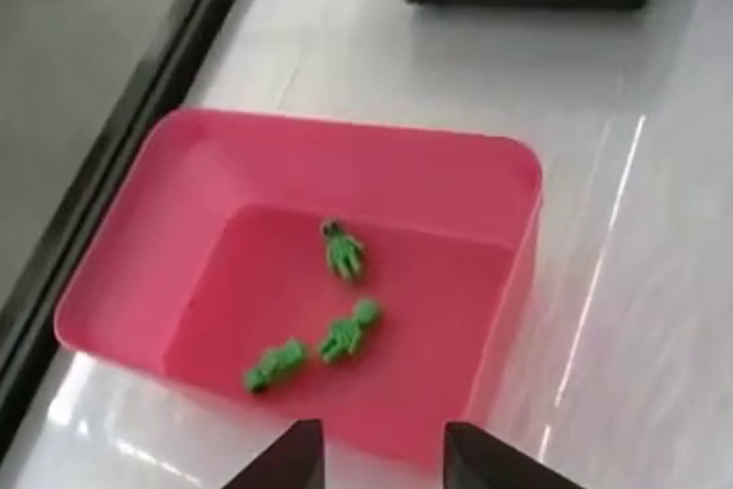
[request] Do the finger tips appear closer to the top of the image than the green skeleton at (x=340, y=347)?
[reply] no
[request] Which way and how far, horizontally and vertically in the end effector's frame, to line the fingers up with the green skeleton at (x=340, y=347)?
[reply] 0.4 centimetres left, 5.2 centimetres down
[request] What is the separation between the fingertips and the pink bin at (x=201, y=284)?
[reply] 25.9 centimetres
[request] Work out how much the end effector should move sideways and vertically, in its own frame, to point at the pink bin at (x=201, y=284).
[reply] 7.6 centimetres left, 4.1 centimetres down
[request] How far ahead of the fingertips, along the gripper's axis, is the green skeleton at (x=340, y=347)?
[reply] 18.2 centimetres
